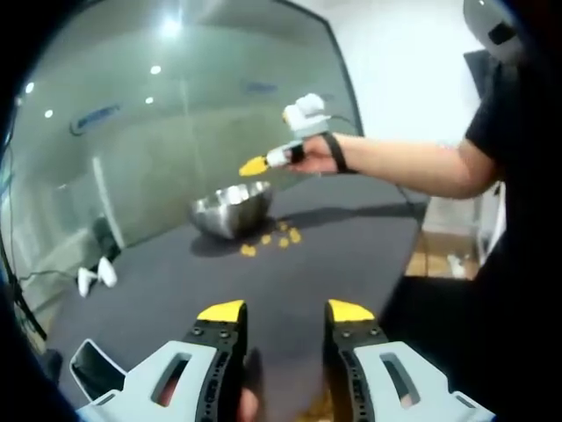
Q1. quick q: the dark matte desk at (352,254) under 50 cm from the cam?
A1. Yes

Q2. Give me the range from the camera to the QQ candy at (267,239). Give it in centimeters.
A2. ~34.7 cm

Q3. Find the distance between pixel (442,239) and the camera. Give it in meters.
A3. ~1.153 m

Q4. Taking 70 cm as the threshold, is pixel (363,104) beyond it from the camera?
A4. Yes

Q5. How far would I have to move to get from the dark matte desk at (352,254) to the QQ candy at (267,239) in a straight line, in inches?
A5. ~6.5 in

